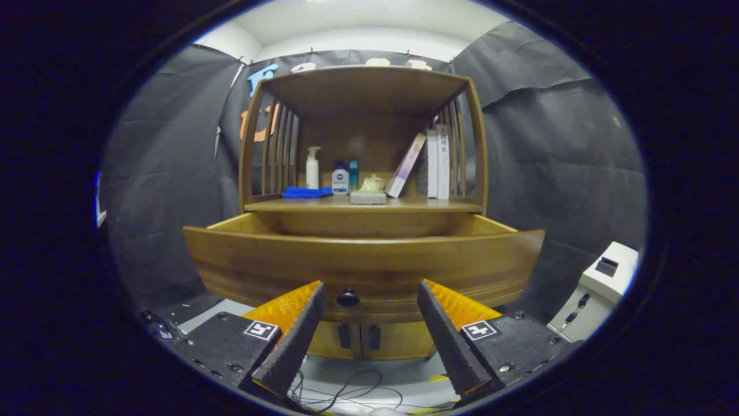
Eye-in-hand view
Measured point to point, the point at (474, 131) and the white pump bottle @ (312, 167) are 51.8 centimetres apart.
The small white-and-blue bottle @ (340, 180) sits 65.6 centimetres from the camera.
The distance between the lens and the curved brown wooden drawer @ (364, 263) is 17.7 centimetres.
Going straight from the small dark round knob @ (347, 298) to the grey block @ (369, 198) covers 23.6 centimetres.
